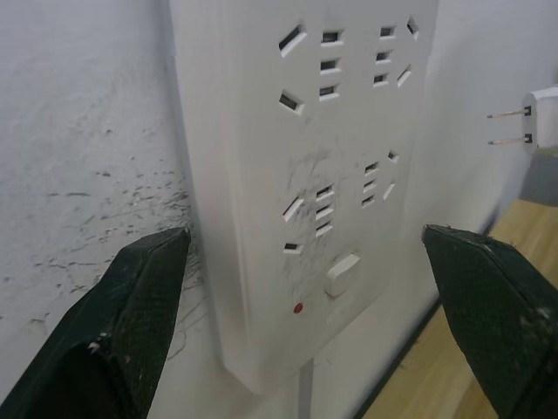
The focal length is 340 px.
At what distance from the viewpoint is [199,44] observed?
0.235 feet

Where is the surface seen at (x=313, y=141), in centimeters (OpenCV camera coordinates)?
(1.0, -1.8, 9.4)

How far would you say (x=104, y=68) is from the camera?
7.8 centimetres

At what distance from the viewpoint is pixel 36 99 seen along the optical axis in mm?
73

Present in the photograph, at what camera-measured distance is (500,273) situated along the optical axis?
68 mm

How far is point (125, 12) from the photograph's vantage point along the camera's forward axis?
3.05 inches

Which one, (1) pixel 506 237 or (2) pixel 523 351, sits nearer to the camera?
(2) pixel 523 351

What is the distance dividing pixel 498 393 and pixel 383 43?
0.089 meters

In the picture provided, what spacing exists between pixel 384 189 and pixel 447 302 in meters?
0.052

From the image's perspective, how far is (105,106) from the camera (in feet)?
0.266

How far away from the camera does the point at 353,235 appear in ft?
0.414

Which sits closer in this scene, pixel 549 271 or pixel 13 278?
pixel 13 278

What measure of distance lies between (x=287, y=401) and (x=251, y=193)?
5.83 inches

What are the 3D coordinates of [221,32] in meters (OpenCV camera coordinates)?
(-0.011, -0.034, 0.067)

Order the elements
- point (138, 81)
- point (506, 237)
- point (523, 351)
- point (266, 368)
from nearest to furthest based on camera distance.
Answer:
point (523, 351) → point (138, 81) → point (266, 368) → point (506, 237)

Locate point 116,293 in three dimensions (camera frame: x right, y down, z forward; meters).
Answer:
(-0.030, 0.016, 0.065)

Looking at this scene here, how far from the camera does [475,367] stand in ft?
0.252

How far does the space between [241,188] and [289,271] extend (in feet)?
0.118

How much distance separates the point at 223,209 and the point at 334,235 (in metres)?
0.045

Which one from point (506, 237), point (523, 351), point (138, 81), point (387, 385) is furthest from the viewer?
point (506, 237)

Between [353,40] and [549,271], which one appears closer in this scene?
[353,40]

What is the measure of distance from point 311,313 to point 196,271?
44mm

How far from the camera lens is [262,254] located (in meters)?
0.095
